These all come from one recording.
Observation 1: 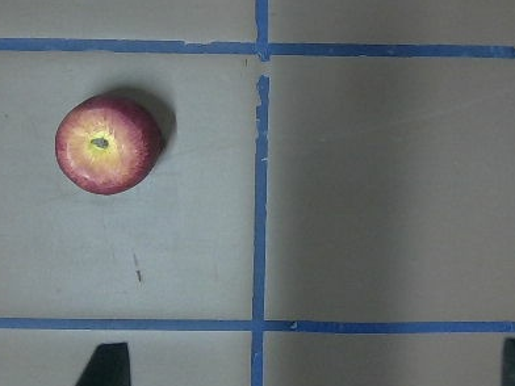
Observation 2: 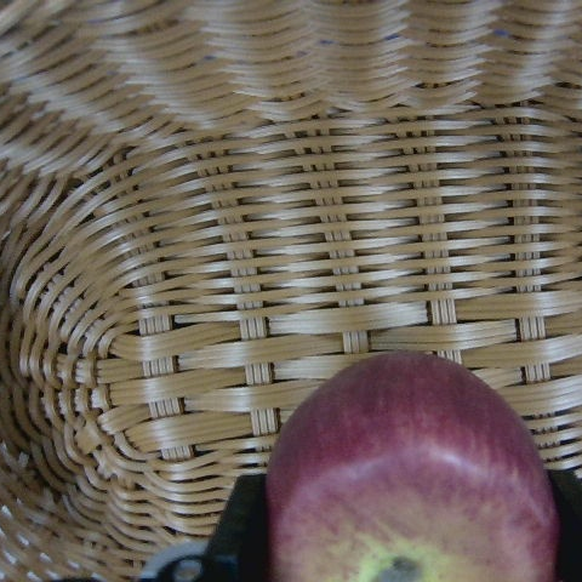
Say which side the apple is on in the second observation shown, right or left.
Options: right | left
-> right
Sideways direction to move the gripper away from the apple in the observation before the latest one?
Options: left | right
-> right
